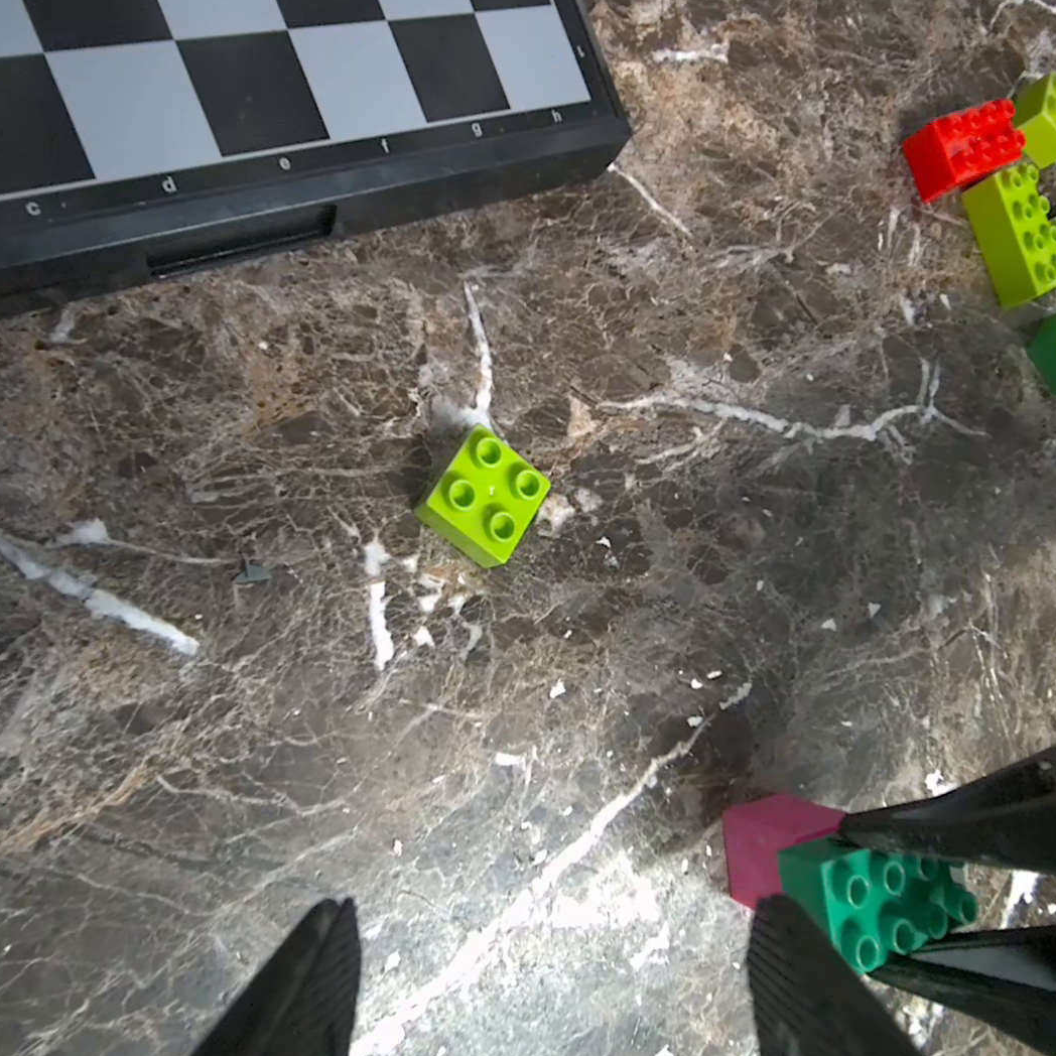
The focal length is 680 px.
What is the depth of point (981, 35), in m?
0.40
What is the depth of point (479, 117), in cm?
22.1
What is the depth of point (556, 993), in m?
0.23
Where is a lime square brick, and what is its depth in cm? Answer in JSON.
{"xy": [482, 503], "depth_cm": 21.7}
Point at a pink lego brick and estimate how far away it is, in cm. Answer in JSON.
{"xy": [777, 822], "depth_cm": 24.3}
